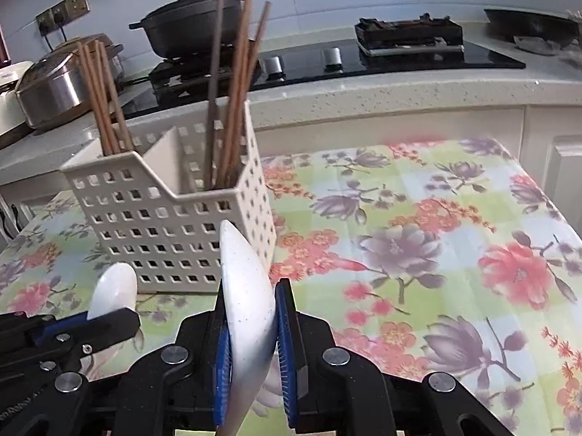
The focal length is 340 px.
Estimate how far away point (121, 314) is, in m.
0.178
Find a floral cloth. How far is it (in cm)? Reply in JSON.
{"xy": [434, 257], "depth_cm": 27.6}
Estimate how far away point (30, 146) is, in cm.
72.1
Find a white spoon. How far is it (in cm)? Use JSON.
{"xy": [249, 302], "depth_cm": 10.3}
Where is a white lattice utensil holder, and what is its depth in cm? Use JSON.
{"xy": [147, 212], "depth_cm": 25.8}
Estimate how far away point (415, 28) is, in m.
0.558
